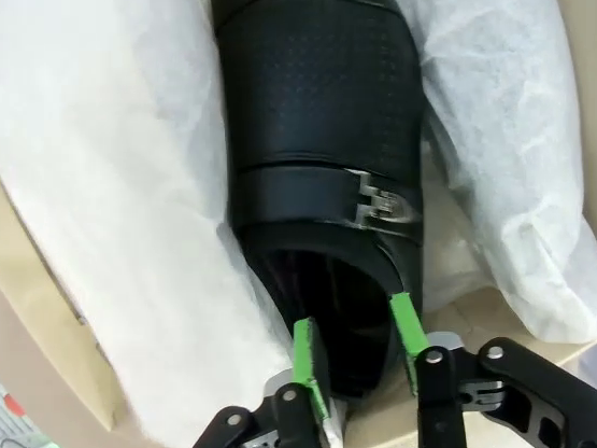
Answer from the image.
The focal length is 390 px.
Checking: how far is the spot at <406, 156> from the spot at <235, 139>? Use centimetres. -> 7.1
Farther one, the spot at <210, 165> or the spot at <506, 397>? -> spot at <210, 165>
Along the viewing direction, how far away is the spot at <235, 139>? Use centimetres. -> 15.4
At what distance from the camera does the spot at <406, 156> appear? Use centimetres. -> 16.0
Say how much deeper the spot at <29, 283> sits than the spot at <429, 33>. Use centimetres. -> 10.3
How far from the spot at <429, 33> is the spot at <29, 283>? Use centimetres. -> 31.3
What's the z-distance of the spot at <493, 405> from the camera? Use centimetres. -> 9.8
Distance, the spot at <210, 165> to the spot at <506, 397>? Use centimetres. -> 12.8
